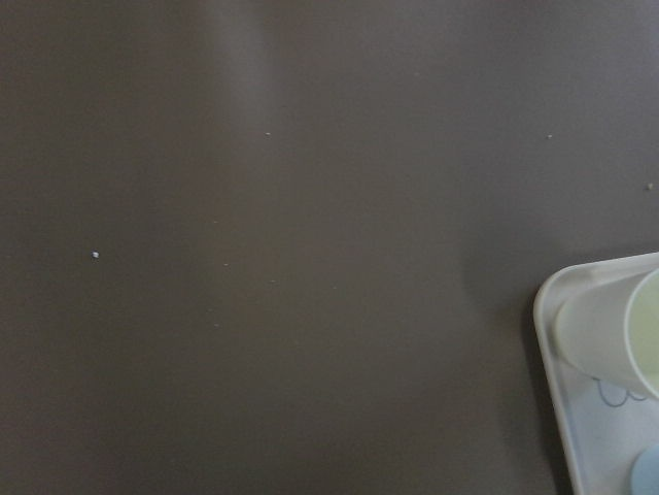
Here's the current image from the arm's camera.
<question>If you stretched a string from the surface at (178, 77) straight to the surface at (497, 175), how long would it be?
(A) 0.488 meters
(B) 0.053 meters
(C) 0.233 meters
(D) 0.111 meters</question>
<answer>(C)</answer>
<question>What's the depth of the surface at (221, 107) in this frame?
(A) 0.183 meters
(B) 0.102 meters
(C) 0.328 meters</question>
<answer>(C)</answer>
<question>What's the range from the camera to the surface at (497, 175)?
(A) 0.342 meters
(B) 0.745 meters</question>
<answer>(A)</answer>
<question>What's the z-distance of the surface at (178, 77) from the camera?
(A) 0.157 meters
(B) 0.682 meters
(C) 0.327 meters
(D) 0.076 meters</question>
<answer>(C)</answer>
